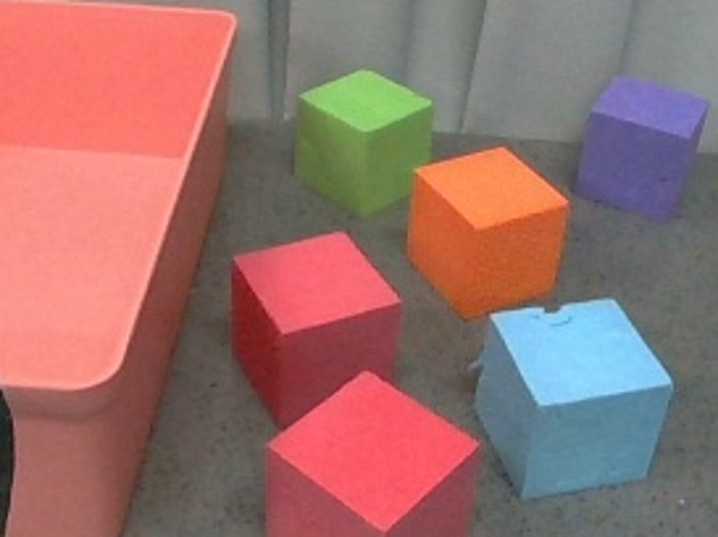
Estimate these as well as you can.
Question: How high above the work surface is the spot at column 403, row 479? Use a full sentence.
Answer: Relative to the work surface, the height of the spot at column 403, row 479 is 60 millimeters.

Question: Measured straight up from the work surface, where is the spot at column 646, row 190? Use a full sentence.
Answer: Measured up from the work surface, the spot at column 646, row 190 is at 23 millimeters.

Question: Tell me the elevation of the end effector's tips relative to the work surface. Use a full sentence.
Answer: The tool tip's height over the work surface is 279 millimeters.

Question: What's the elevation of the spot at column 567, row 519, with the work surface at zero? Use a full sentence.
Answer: Relative to the work surface, the height of the spot at column 567, row 519 is 0 millimeters.

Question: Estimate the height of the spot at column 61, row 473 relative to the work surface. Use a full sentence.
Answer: The spot at column 61, row 473 is 56 millimeters above the work surface.

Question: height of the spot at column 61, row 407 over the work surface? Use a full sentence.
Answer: Relative to the work surface, the height of the spot at column 61, row 407 is 95 millimeters.

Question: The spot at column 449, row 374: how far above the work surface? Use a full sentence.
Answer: The spot at column 449, row 374 is 0 millimeters above the work surface.

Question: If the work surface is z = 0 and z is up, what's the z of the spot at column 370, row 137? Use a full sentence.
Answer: The spot at column 370, row 137 is 55 millimeters above the work surface.

